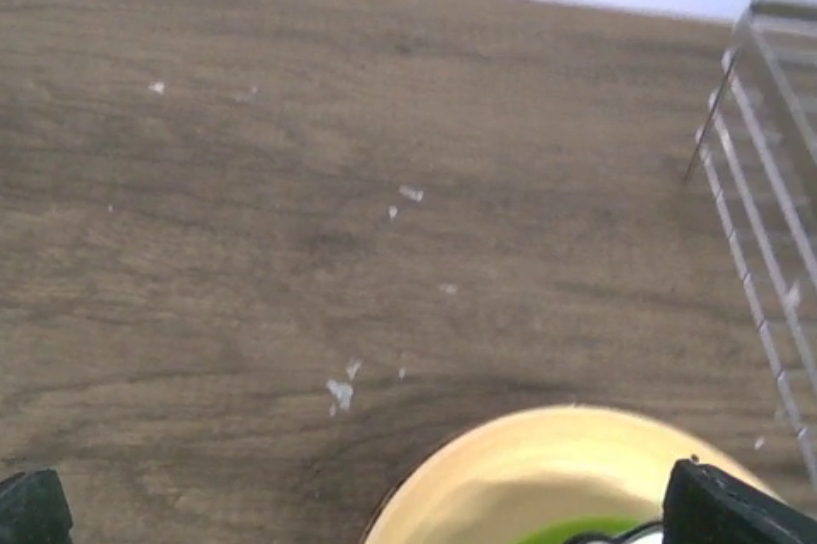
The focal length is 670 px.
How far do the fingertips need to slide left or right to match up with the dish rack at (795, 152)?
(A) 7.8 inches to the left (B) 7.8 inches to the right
B
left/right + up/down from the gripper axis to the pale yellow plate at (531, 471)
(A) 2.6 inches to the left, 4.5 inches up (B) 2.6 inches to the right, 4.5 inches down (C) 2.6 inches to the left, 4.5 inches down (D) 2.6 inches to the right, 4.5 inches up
B
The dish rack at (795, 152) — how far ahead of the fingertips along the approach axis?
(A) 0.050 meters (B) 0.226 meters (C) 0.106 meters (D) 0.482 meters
B
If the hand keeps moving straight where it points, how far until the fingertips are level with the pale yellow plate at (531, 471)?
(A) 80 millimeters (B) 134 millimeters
B
